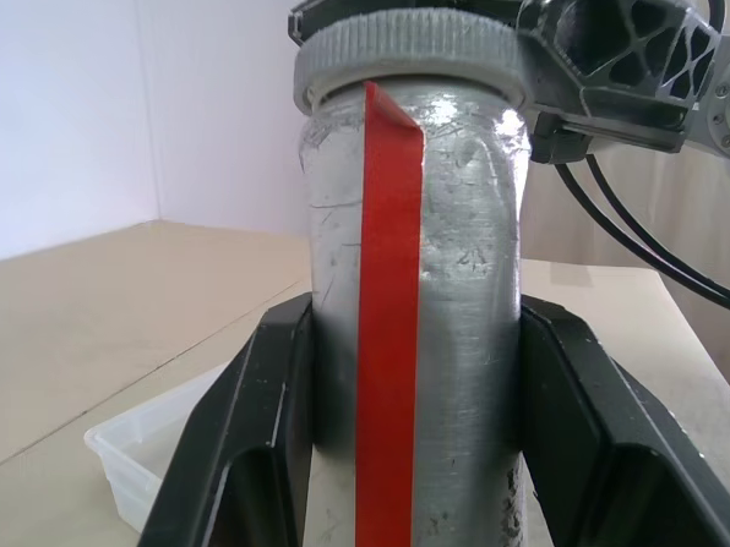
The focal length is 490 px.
The camera sees the point at x=447, y=82 at a depth of 2.9 inches.
As the crow flies, the point at x=342, y=225 to the point at x=726, y=452 is 13.3 inches.
The point at x=523, y=395 and the point at x=188, y=356 differ in depth, and the closer of them is the point at x=523, y=395.
